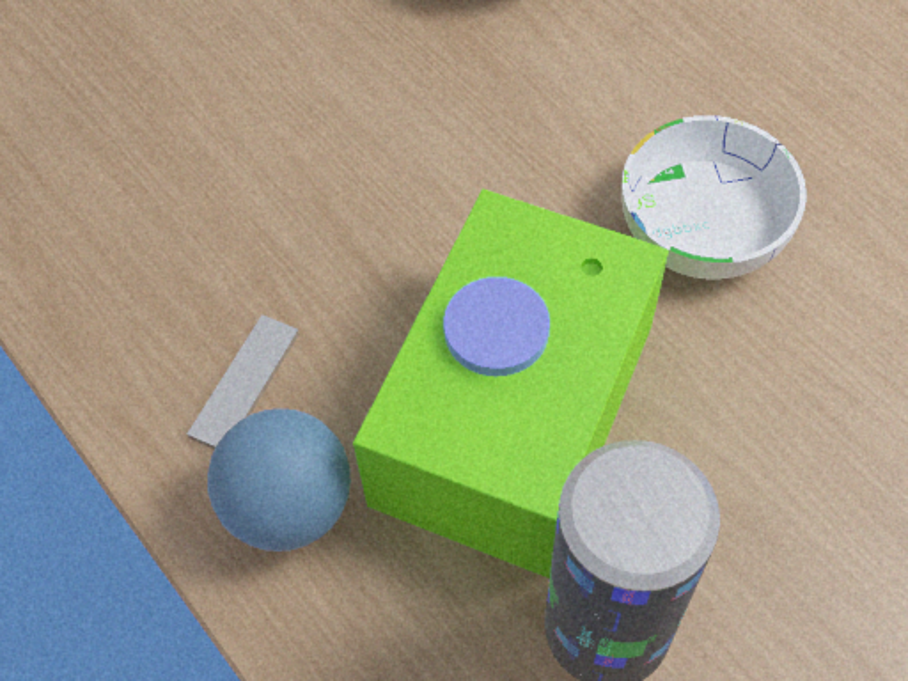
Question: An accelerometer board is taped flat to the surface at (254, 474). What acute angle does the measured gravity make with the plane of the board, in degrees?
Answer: 68

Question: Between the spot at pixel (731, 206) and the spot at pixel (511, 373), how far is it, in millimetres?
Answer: 179

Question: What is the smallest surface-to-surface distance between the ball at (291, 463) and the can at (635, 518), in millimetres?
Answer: 93

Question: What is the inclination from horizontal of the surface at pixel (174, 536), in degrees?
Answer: 0

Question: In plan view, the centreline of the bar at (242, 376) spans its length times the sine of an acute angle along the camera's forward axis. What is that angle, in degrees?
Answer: 65

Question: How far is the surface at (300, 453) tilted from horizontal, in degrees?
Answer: 25

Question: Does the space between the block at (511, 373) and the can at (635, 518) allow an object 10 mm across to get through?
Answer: Nope

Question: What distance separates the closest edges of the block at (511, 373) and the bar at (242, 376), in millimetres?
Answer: 68

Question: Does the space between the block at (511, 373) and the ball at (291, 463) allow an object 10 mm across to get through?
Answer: Nope

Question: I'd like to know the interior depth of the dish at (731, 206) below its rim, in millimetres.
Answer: 24

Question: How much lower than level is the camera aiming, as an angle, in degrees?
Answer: 60

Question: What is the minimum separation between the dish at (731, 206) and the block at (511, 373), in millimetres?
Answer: 23

